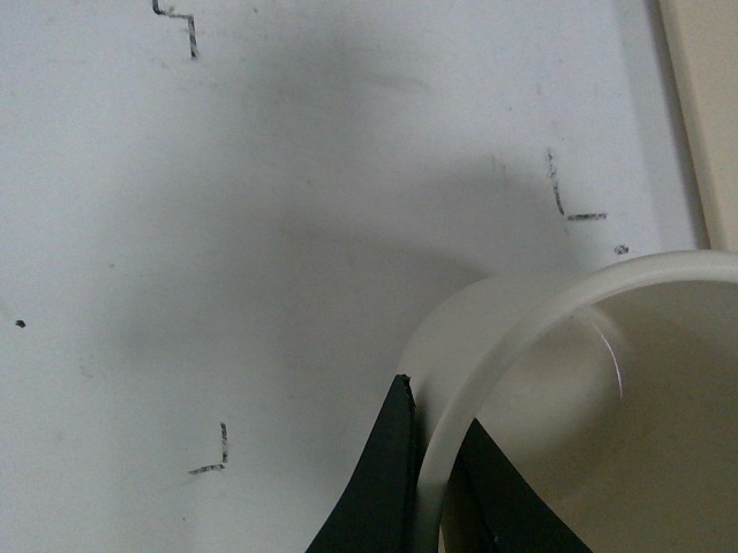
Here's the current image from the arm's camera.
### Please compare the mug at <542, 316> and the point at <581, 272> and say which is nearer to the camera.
the mug at <542, 316>

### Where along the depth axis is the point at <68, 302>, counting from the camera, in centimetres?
about 15.7 cm

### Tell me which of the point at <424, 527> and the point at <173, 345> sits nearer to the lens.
the point at <424, 527>

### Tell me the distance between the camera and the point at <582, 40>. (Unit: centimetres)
about 19.1 cm

